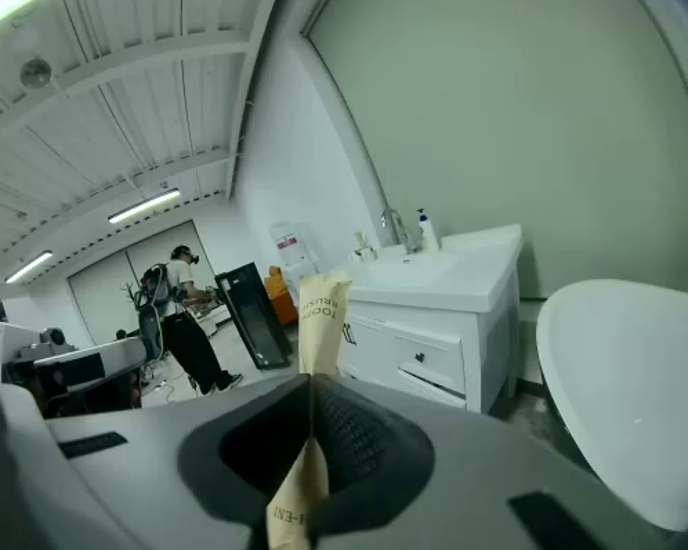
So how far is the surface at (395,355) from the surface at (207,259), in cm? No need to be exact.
456cm
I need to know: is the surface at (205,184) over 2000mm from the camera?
yes
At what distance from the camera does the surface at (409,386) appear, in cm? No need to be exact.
79cm
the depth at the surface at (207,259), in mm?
4001mm
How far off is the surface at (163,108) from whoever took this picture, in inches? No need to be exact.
51in
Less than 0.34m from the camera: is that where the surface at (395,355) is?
no
